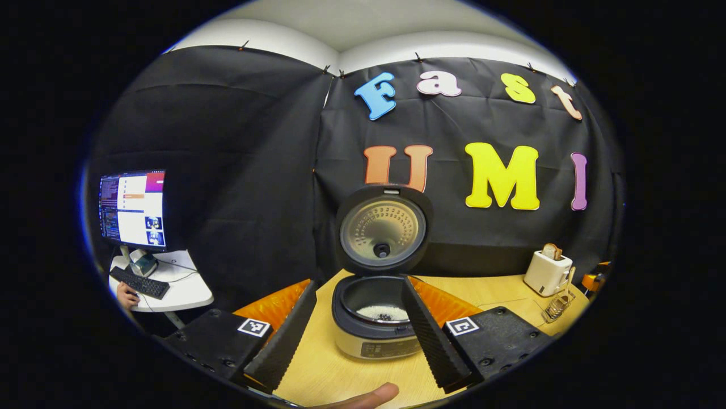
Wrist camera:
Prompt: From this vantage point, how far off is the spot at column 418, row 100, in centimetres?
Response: 69.7 cm

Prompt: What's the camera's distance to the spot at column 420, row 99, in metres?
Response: 0.692 m

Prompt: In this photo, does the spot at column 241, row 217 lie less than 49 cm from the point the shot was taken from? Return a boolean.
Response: false

